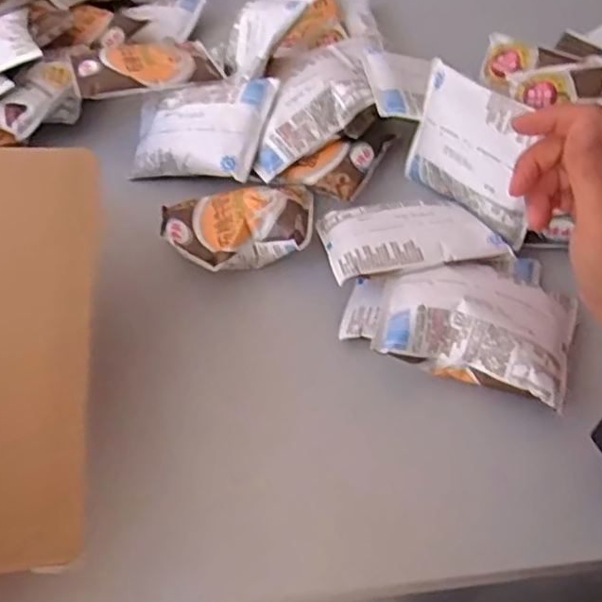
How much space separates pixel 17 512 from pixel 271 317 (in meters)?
0.232

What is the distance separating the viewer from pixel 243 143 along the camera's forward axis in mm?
528

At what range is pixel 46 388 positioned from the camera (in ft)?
1.119

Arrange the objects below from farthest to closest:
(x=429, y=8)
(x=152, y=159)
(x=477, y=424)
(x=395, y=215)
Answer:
(x=429, y=8) > (x=152, y=159) > (x=395, y=215) > (x=477, y=424)

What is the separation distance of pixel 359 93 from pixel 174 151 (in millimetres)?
165

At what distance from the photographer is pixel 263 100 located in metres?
0.542

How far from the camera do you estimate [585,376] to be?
0.408 meters

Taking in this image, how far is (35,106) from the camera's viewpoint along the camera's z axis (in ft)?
1.941

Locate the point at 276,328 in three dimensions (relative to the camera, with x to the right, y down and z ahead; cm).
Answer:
(-1.9, 2.1, 48.6)

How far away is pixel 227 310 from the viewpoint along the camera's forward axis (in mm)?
491

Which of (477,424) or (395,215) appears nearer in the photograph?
(477,424)

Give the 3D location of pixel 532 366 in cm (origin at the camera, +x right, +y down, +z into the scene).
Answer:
(14.1, 4.0, 37.9)

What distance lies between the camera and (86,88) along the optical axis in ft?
1.853

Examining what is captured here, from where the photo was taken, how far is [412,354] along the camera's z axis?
398 mm

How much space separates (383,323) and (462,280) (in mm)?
61

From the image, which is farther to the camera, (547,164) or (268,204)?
(268,204)

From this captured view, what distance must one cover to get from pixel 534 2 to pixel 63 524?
81.5cm

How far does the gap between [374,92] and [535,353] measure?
26.8cm

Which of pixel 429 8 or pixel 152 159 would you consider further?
pixel 429 8

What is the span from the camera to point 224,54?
64.1cm

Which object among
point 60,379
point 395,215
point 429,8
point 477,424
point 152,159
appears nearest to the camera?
point 60,379

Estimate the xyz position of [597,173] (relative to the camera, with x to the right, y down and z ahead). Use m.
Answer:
(0.153, -0.066, 0.322)

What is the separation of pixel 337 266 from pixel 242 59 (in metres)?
0.289
